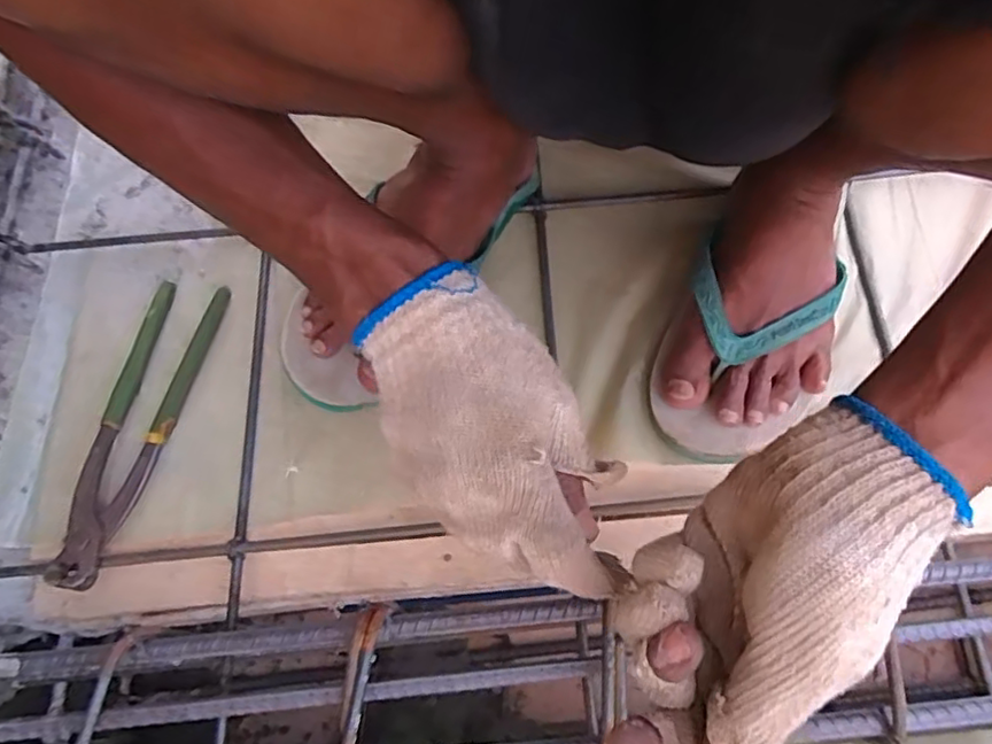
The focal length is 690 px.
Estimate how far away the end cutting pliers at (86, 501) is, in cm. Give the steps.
Edge pixels: (219, 288), (84, 590)
Actual size across the line of sight ≈ 22.6 cm
Size in pixels = √((219 - 84)² + (590 - 288)²) = 331 px
Depth = focal length · actual size / size in pixels = 690 · 22.6 / 331 = 47.1 cm
